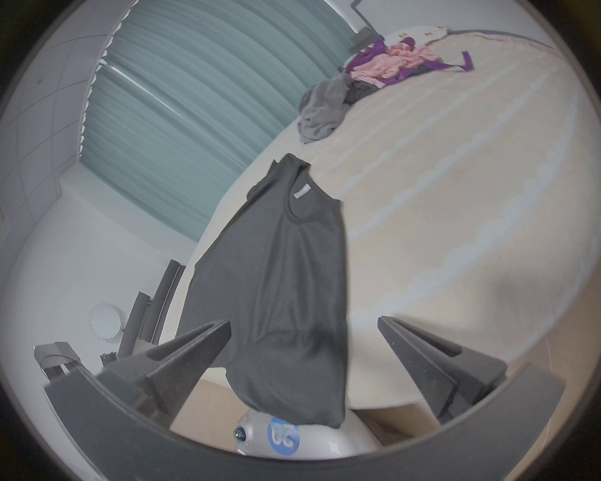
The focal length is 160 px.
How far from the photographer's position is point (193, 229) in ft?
7.434

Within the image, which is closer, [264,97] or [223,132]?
[264,97]

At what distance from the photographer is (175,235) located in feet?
7.067

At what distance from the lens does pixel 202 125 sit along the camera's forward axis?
1260mm

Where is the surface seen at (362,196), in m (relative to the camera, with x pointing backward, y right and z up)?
(-0.174, 0.070, 0.050)

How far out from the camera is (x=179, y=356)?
0.153 ft

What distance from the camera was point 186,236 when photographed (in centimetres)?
234.4

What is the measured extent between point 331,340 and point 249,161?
184.0 centimetres

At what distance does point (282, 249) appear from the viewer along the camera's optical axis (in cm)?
22.3

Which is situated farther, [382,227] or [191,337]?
[382,227]

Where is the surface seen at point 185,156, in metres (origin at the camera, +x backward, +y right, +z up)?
(-1.459, -1.289, 0.942)

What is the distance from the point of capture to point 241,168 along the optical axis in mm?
1639

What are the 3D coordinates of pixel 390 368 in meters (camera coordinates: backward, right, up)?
(-0.081, 0.060, -0.084)

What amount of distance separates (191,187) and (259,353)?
87.23 inches

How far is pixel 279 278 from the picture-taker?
194mm

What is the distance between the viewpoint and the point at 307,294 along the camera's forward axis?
15.1cm

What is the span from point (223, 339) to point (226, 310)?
0.651 ft

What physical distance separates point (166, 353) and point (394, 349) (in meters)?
0.107

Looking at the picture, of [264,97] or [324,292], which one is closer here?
[324,292]

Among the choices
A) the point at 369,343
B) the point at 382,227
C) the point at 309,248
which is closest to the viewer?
the point at 369,343

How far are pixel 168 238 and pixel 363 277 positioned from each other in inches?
110.79

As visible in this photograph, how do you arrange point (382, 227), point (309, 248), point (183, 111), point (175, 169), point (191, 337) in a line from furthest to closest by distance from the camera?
1. point (175, 169)
2. point (183, 111)
3. point (309, 248)
4. point (382, 227)
5. point (191, 337)

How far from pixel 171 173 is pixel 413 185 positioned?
2325 millimetres
